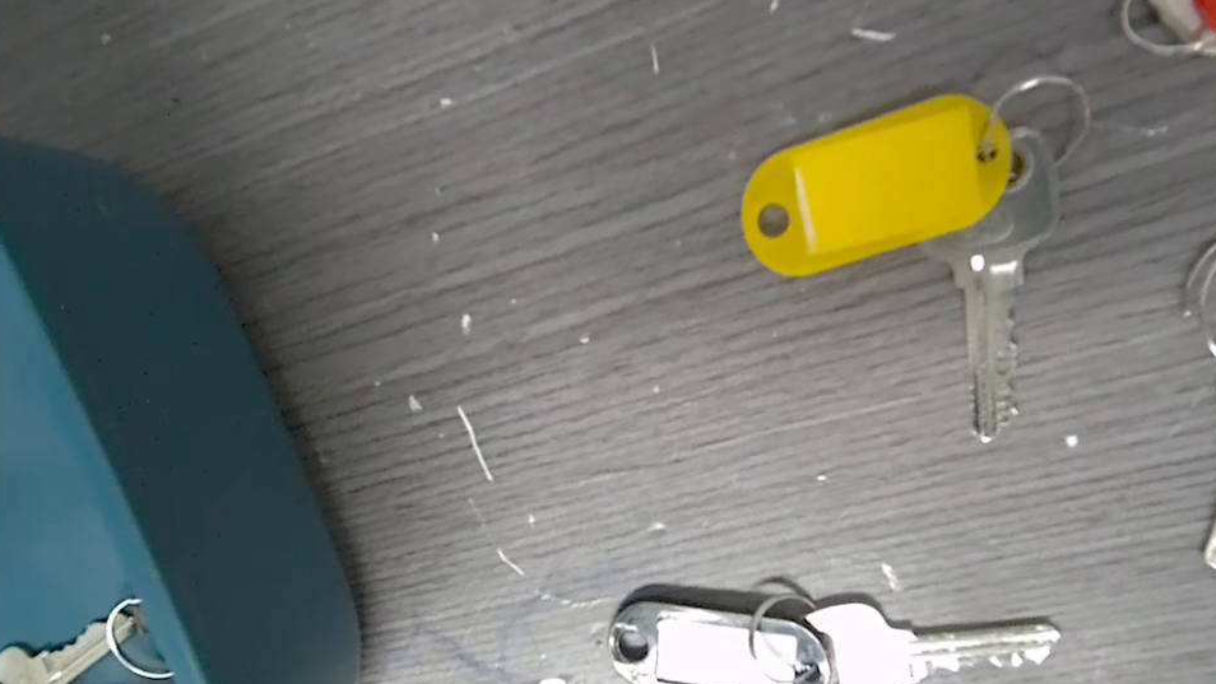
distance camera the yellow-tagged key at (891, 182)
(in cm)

about 15.8 centimeters

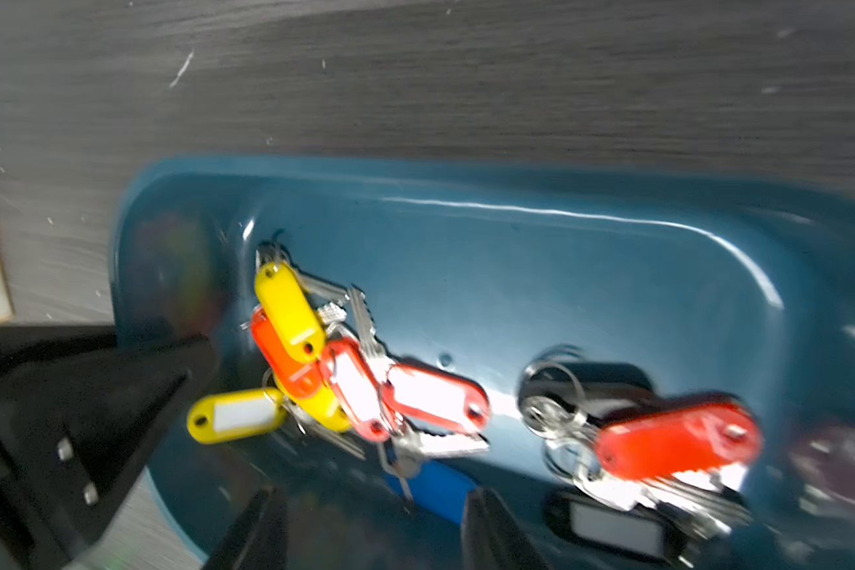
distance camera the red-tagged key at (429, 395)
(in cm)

about 19.0 centimeters

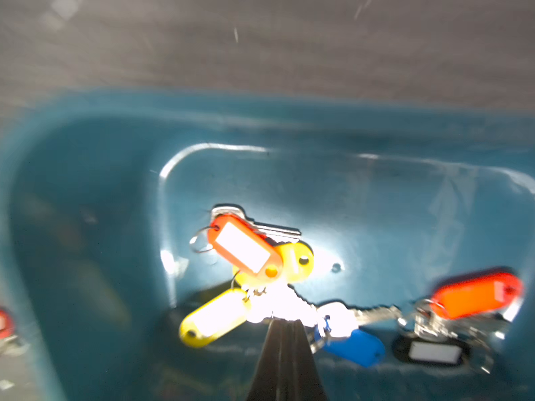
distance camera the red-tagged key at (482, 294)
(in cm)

about 13.0 centimeters

